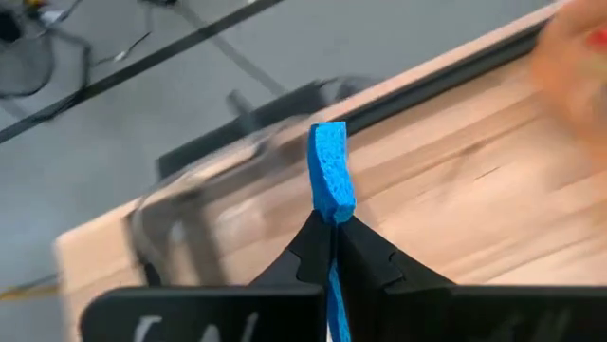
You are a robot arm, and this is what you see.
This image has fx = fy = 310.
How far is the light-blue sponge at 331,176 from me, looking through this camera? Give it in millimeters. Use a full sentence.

The camera sees the light-blue sponge at 331,176 at a depth of 99 mm.

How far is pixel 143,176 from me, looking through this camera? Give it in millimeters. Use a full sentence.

The camera sees pixel 143,176 at a depth of 1317 mm.

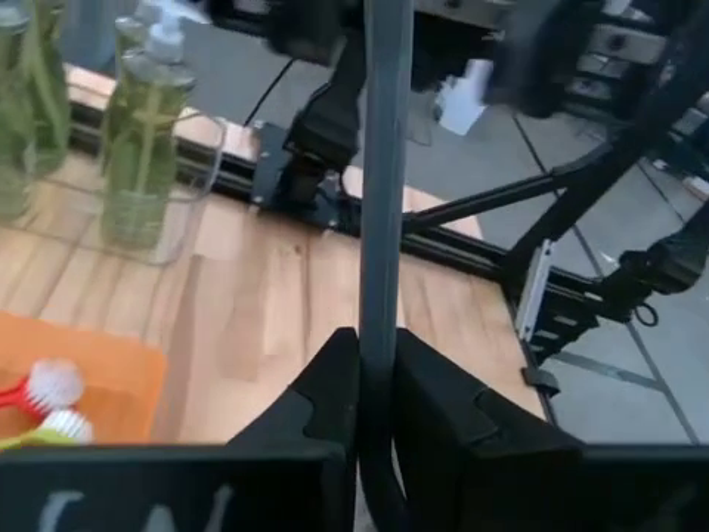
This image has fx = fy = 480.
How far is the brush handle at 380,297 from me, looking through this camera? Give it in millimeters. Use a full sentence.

The camera sees the brush handle at 380,297 at a depth of 89 mm.

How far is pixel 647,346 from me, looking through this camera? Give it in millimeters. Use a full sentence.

The camera sees pixel 647,346 at a depth of 2560 mm.

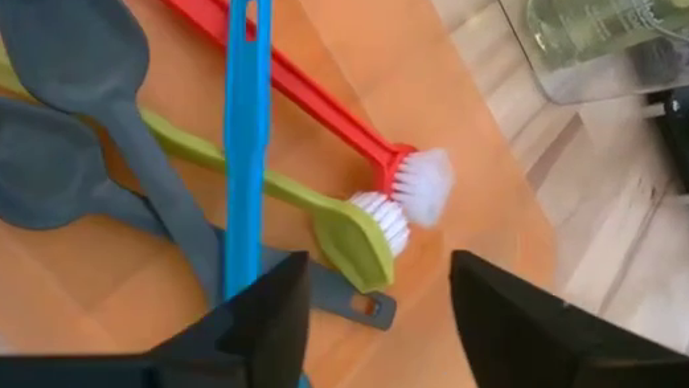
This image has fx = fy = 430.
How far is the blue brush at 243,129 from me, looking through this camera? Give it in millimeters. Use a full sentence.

The camera sees the blue brush at 243,129 at a depth of 167 mm.

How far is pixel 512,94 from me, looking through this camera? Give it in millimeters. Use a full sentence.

The camera sees pixel 512,94 at a depth of 309 mm.

